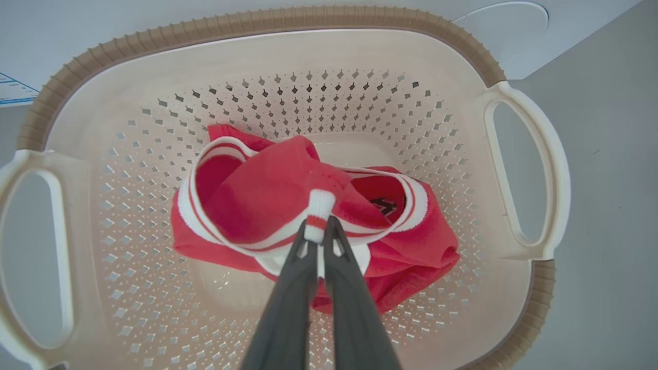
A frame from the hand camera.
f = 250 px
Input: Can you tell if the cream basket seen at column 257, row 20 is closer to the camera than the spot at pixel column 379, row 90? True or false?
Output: True
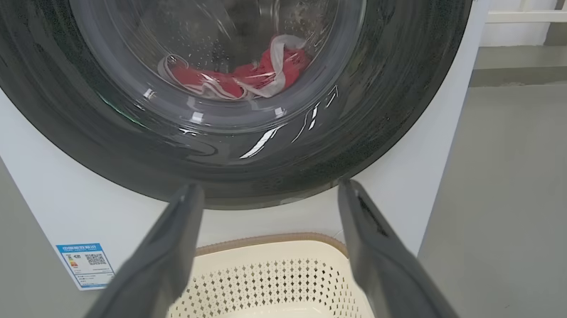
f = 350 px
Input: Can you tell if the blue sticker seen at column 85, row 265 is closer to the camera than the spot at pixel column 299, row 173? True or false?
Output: False
